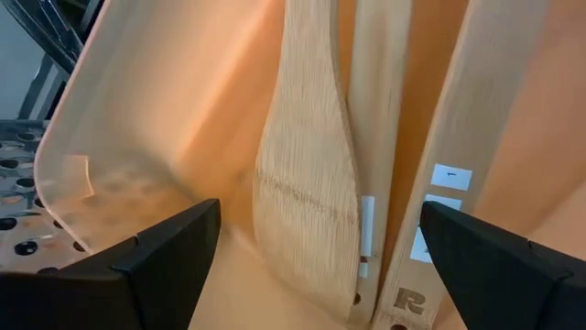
Sideways, where's the spatula compared to the fingertips?
Left: 0.5 cm.
How far apart sideways are the gripper tips and the orange bin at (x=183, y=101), and in what direction?
1. left: 7.7 cm 2. right: 7.7 cm
1
Project the fingertip-to-orange bin vector onto the approach axis: how long is it?
1. 5.8 cm 2. 8.4 cm 3. 4.0 cm 4. 12.0 cm
2
Along the line the hand is pointing, how far ahead of the fingertips does the spatula lie?
2.5 cm.
